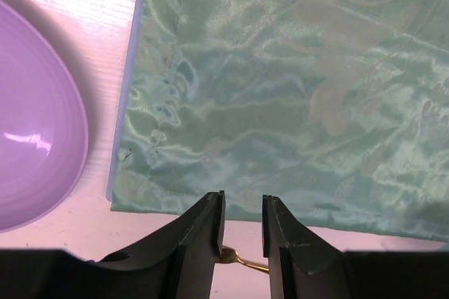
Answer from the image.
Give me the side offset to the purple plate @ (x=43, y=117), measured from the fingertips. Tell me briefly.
161 millimetres left, more or less.
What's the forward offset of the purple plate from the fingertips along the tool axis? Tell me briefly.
Roughly 101 millimetres.
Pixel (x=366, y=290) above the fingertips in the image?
No.
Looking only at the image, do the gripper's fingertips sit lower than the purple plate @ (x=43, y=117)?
Yes.
